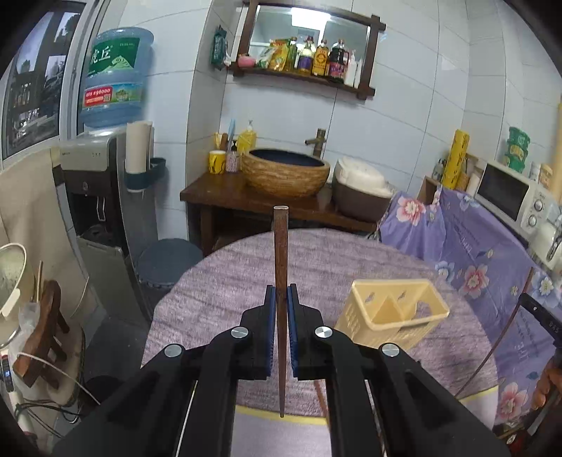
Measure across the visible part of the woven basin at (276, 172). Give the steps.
True span ≈ 34.2 cm
Edges: (241, 165), (325, 182)
Span in pixels = sqrt((325 - 241)^2 + (182 - 165)^2) = 86 px
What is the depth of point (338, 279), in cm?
47.9
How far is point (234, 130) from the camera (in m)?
1.05
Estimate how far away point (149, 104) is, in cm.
62.7
